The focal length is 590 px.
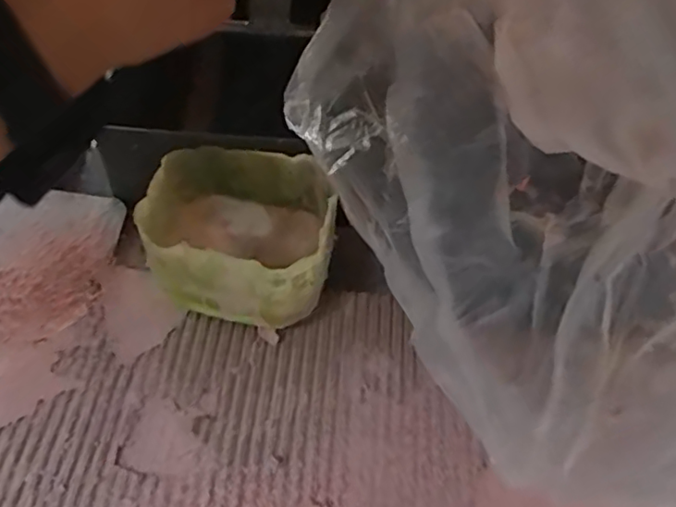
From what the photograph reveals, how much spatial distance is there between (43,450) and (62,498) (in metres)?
0.025

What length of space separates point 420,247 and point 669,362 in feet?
0.349

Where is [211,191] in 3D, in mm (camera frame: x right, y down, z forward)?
(-74, -36, 340)

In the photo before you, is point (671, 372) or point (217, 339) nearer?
point (671, 372)

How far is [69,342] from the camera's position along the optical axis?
0.301 meters

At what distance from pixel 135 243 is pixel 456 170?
7.56 inches

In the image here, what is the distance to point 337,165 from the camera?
0.290 m

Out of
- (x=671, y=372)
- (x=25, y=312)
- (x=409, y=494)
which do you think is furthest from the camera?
(x=25, y=312)

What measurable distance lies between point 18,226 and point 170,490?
17.8 centimetres

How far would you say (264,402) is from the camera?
0.960 feet

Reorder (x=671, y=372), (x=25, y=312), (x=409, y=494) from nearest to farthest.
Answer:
(x=671, y=372) < (x=409, y=494) < (x=25, y=312)

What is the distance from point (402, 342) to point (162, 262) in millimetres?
131

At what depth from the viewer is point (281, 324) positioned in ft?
0.972

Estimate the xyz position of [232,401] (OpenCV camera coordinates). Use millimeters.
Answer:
(-53, 73, 292)

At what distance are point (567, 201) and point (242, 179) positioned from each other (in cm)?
17.1

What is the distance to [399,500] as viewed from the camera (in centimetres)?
26.8

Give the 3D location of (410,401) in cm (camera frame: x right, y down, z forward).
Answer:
(3.6, 7.4, 29.6)

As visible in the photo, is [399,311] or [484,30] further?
[399,311]

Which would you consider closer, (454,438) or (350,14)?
(454,438)

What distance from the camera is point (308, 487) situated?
0.886ft

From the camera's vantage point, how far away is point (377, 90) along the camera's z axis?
1.019 feet

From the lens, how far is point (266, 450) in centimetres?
27.9

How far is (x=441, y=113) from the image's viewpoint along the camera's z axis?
24.9 centimetres
